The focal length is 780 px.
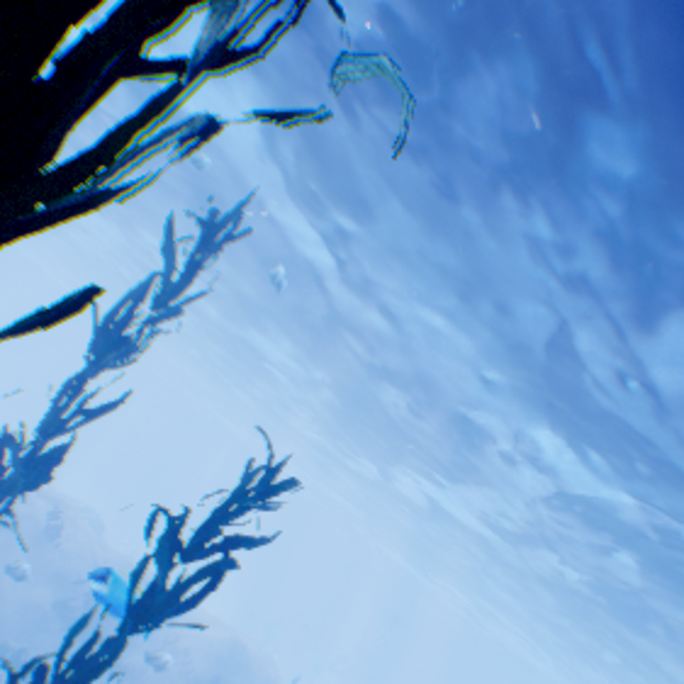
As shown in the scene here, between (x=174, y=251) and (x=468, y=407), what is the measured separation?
46.0ft

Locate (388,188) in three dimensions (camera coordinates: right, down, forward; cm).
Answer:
(94, -265, 1520)

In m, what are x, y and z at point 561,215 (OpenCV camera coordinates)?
(3.27, -1.76, 11.77)

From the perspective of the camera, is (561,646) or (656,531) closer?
(656,531)

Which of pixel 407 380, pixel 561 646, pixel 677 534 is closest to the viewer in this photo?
pixel 677 534

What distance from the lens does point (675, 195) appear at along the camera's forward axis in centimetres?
971

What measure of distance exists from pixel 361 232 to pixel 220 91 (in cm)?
386

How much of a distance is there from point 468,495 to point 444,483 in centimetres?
152

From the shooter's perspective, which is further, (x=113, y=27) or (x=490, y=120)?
(x=490, y=120)

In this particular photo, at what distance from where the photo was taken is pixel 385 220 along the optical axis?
16.3 metres

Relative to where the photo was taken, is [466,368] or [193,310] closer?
[466,368]

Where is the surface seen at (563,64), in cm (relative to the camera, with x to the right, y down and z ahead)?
(263, -311, 966)

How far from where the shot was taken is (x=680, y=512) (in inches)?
641

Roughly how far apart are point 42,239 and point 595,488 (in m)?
48.7

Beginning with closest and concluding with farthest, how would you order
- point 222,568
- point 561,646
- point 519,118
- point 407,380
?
point 222,568
point 519,118
point 407,380
point 561,646

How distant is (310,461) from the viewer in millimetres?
53593

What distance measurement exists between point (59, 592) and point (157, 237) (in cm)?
1429

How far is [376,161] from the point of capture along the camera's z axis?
1480 centimetres

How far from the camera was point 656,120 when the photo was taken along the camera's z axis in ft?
30.0

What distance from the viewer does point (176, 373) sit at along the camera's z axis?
6858 centimetres

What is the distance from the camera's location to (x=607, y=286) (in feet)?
39.9

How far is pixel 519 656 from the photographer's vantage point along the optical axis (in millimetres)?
59909

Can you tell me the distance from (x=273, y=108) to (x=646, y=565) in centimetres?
1507
